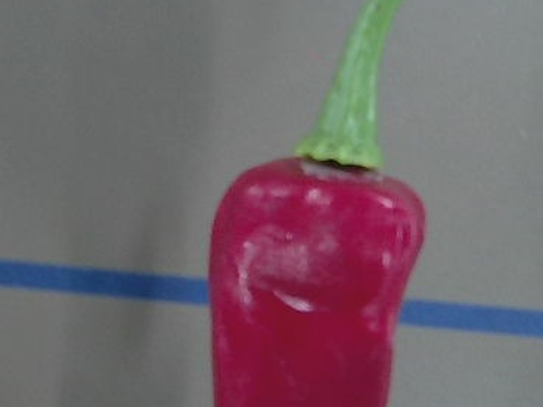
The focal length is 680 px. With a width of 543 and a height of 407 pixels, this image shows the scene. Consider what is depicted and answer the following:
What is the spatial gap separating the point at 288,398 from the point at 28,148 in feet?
0.534

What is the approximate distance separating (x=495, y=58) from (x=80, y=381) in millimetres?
195

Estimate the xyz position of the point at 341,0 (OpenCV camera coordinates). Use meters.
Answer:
(0.025, -0.073, 0.250)

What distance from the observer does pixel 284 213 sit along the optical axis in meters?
0.124

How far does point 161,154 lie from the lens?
0.822 feet

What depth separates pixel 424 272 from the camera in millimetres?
258

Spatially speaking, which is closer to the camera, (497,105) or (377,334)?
(377,334)

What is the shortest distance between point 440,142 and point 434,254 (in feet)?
0.136

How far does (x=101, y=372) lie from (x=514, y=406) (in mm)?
157

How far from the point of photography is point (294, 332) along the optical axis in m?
0.124

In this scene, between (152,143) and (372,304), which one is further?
(152,143)

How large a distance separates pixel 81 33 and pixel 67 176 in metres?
0.052

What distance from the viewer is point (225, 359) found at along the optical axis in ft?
0.431

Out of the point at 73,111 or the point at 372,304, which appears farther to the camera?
the point at 73,111

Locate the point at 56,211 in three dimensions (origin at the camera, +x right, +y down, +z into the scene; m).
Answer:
(-0.080, 0.003, 0.250)

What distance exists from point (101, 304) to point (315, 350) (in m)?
0.148

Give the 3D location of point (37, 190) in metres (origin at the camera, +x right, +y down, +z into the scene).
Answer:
(-0.087, -0.005, 0.249)

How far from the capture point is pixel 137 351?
0.256 m

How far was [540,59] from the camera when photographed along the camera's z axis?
0.254m

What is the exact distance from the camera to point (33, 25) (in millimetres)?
245

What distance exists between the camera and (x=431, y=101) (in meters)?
0.254
